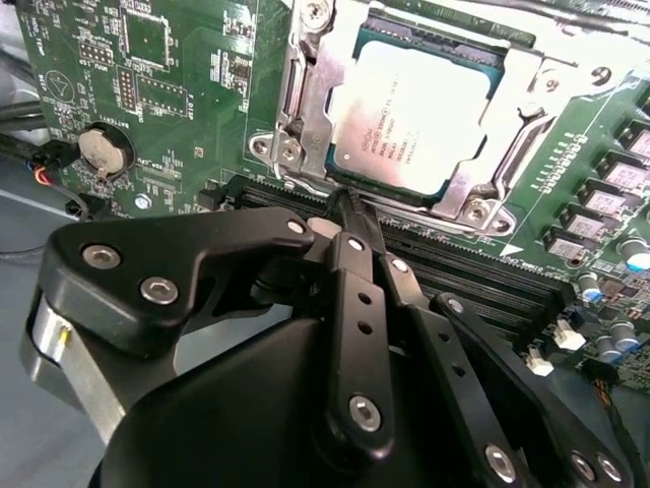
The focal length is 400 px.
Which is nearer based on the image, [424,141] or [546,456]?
[546,456]

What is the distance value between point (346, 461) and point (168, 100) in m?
0.140

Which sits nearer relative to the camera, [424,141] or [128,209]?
[424,141]

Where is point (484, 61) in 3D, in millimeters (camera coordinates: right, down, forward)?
(46, -51, 113)

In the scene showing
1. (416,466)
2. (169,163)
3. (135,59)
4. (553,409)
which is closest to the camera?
(416,466)

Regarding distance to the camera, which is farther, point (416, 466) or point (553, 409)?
point (553, 409)

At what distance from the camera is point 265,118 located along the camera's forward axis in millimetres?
146

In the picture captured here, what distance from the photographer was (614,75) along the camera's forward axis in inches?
4.38

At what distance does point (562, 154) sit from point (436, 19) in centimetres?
5.9

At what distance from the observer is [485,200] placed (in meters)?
0.139

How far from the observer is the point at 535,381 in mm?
100

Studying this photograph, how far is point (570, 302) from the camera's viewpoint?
0.152 m

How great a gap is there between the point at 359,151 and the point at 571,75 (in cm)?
6.5

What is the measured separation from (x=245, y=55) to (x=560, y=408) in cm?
13.6

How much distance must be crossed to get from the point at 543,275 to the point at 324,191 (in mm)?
94

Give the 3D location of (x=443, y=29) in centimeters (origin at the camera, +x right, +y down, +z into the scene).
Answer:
(3.4, -5.9, 11.2)

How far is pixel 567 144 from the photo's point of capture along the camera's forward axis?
4.98 inches

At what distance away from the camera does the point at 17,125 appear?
0.188 m

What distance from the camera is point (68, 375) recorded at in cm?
7.4

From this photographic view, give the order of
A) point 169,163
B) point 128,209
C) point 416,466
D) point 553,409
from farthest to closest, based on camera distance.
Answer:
point 128,209
point 169,163
point 553,409
point 416,466

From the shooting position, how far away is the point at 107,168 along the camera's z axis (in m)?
0.172

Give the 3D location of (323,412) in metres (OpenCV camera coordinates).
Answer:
(0.000, 0.027, 0.064)

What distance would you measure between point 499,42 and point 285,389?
0.105 metres
